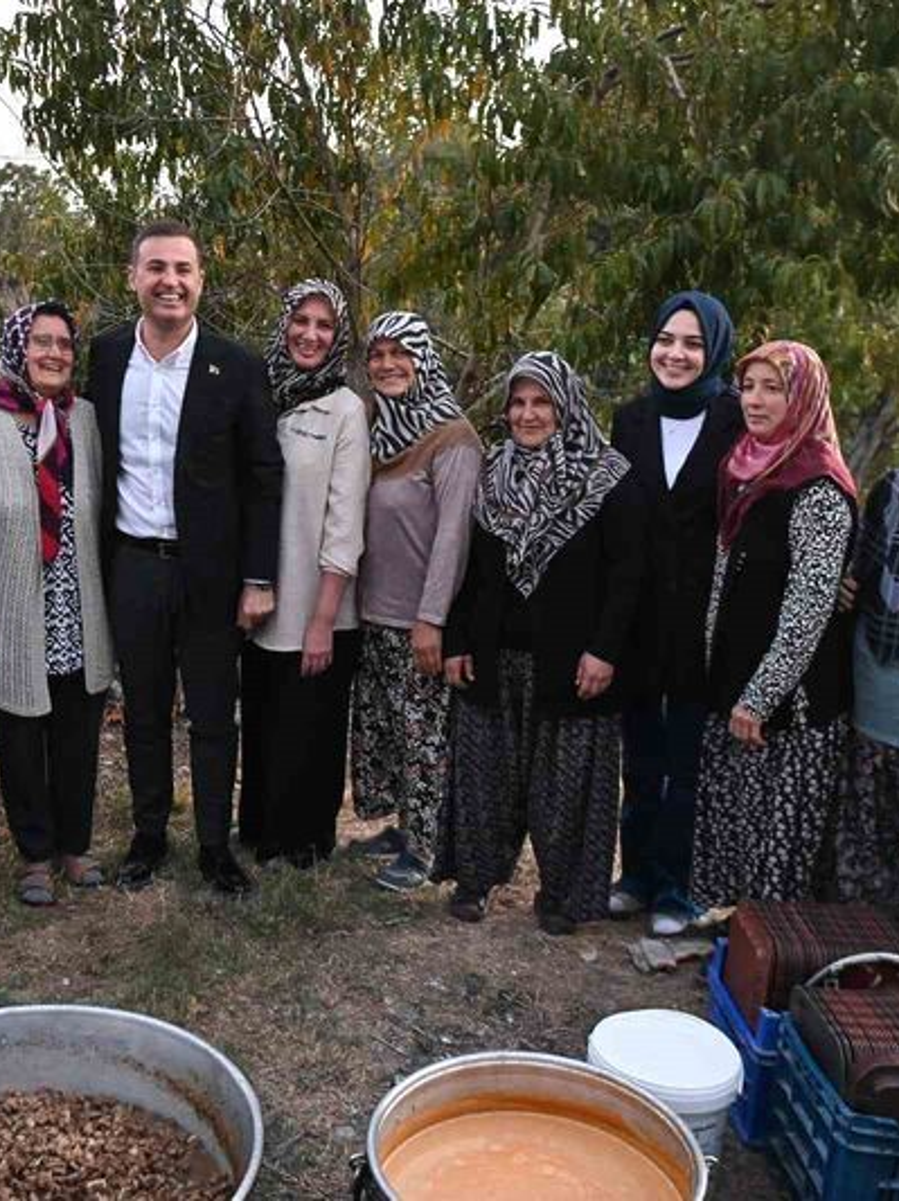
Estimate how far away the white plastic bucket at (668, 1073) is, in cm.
226.0
